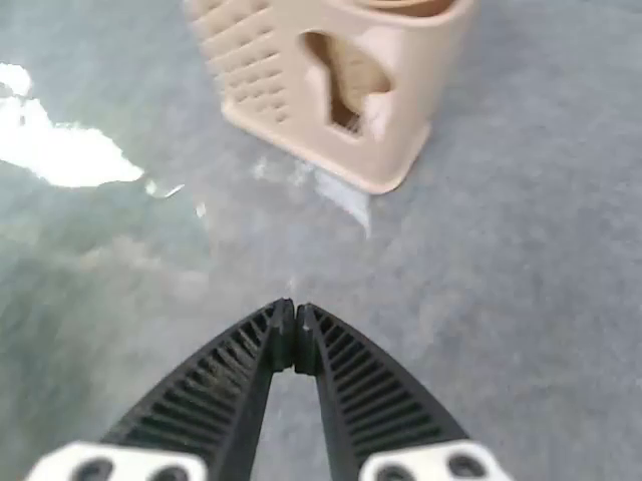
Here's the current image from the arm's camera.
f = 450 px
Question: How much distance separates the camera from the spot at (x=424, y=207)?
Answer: 12.0 in

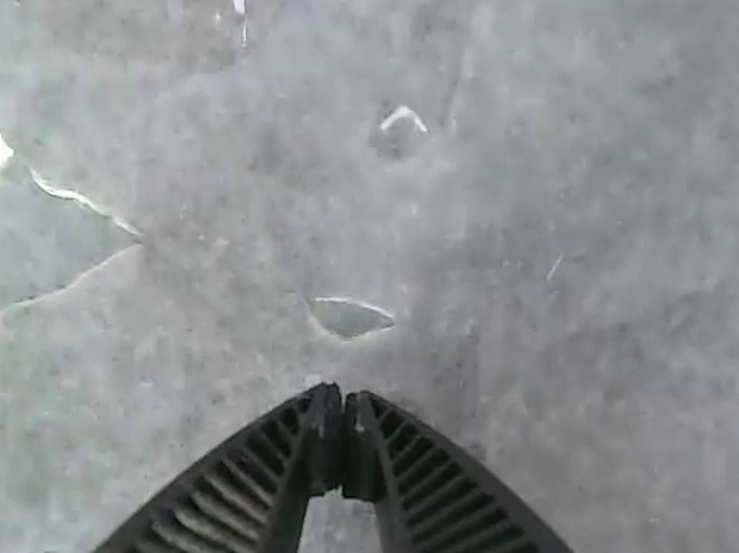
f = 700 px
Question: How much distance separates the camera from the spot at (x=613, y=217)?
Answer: 5.3 in

